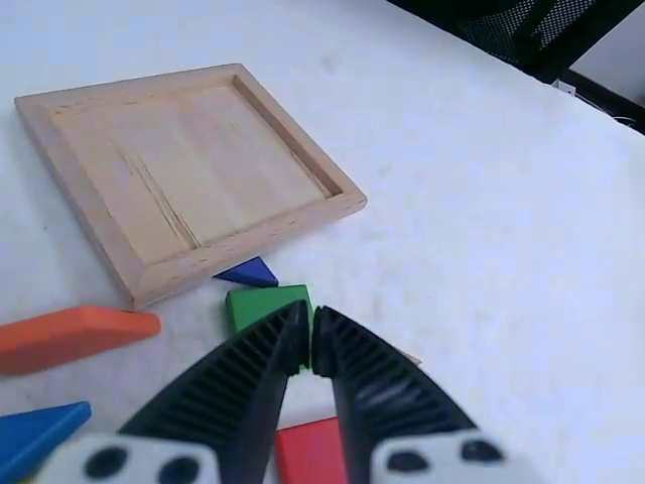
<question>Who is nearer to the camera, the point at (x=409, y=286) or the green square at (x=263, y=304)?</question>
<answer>the green square at (x=263, y=304)</answer>
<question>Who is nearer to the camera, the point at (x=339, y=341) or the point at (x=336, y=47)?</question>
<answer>the point at (x=339, y=341)</answer>
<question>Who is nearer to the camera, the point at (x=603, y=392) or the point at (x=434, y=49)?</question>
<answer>the point at (x=603, y=392)</answer>
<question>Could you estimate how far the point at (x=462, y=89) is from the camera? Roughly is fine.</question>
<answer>approximately 310 millimetres</answer>
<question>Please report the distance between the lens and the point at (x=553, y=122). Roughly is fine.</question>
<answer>approximately 330 millimetres</answer>
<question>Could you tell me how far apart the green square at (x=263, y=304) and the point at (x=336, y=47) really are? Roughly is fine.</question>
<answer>approximately 186 millimetres</answer>
